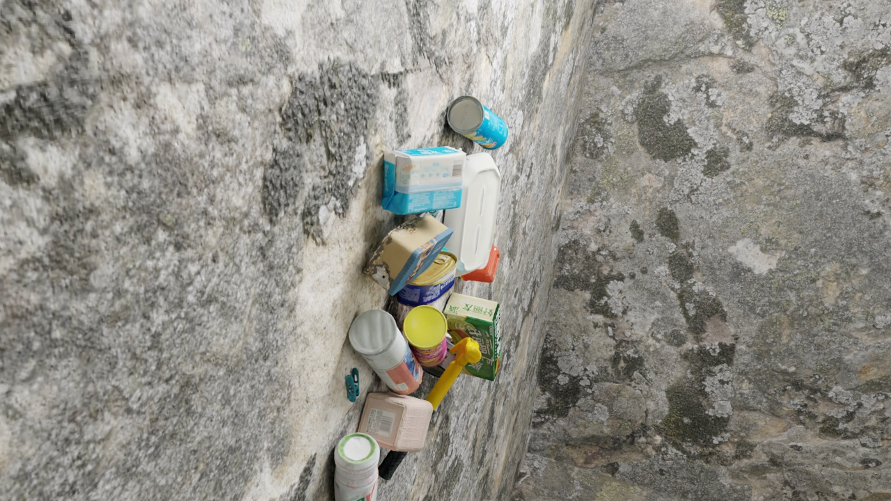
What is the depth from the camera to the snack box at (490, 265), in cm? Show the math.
Opposite edges: (464, 280), (497, 247)
Real size across the line of sight ≈ 10.6 cm
Size in pixels = √((497 - 464)² + (280 - 247)²) = 47 px
Focal length ≈ 640 px
Depth = focal length × real size / size in pixels = 640 × 10.6 / 47 = 144.3 cm
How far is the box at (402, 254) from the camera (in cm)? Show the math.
Opposite edges: (435, 217), (379, 284)
Real size across the line of sight ≈ 13.5 cm
Size in pixels = √((435 - 379)² + (284 - 217)²) = 87 px
Depth = focal length × real size / size in pixels = 640 × 13.5 / 87 = 99.3 cm
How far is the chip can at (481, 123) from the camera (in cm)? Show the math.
Opposite edges: (451, 103), (503, 144)
Real size across the line of sight ≈ 12.8 cm
Size in pixels = √((503 - 451)² + (144 - 103)²) = 66 px
Depth = focal length × real size / size in pixels = 640 × 12.8 / 66 = 124.1 cm
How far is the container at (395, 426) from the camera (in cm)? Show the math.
Opposite edges: (362, 413), (427, 431)
Real size across the line of sight ≈ 11.5 cm
Size in pixels = √((427 - 362)² + (431 - 413)²) = 67 px
Depth = focal length × real size / size in pixels = 640 × 11.5 / 67 = 109.9 cm
